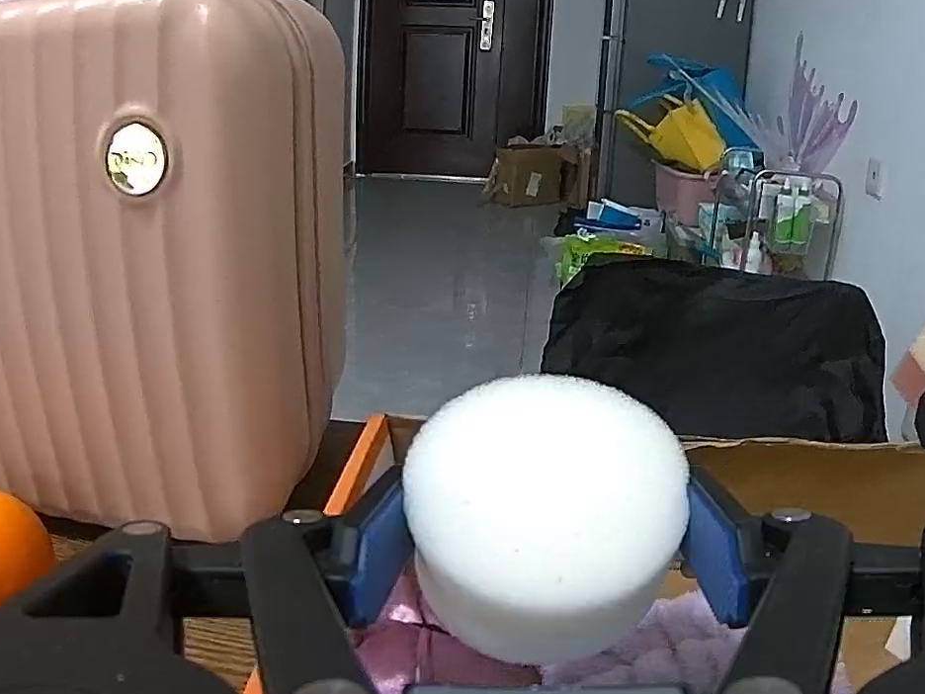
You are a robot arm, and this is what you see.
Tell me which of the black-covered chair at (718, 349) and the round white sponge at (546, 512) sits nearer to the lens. the round white sponge
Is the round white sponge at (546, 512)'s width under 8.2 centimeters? yes
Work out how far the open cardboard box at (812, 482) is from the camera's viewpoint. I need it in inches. 11.7 inches
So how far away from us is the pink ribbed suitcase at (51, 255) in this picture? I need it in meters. 0.229 meters
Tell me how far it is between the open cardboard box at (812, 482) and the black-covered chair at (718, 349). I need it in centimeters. 78.1 centimeters
